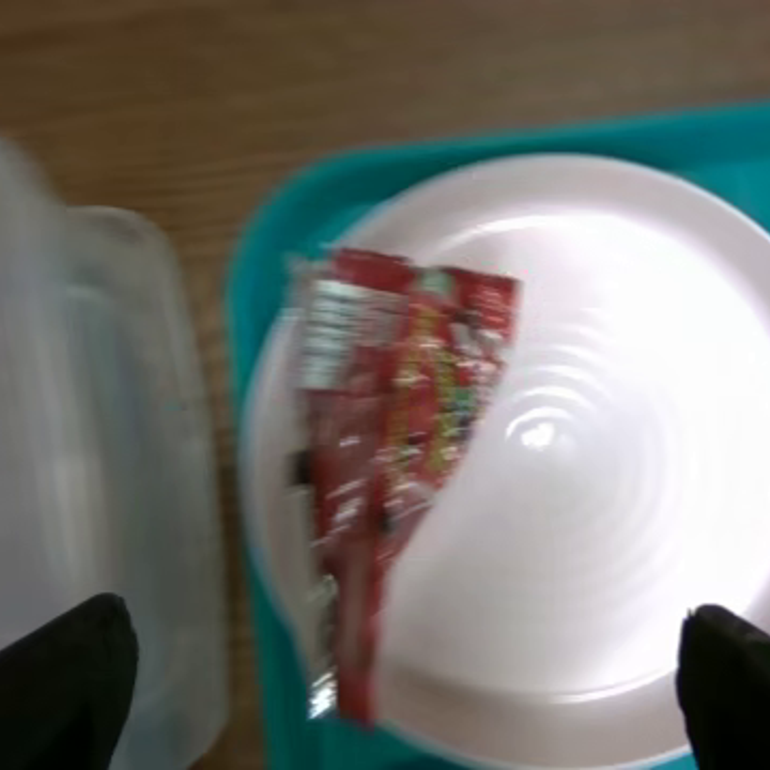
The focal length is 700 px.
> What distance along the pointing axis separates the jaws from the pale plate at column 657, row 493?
11.8 cm
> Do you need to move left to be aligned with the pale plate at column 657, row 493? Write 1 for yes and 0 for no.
0
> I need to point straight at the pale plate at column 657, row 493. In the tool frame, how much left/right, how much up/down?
right by 8.1 cm / down by 5.8 cm
